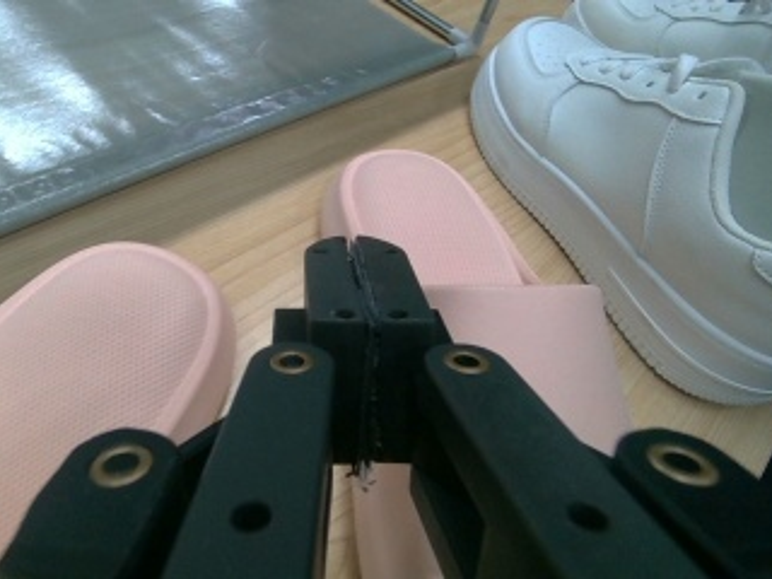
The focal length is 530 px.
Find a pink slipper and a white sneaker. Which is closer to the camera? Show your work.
Pink slipper: at (97, 355), depth ≈ 19.0 cm
White sneaker: at (659, 153), depth ≈ 24.2 cm
Depths: 19.0 < 24.2
Closer: pink slipper
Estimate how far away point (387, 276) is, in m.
0.098
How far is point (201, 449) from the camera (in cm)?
7.1
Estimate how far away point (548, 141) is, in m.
0.296
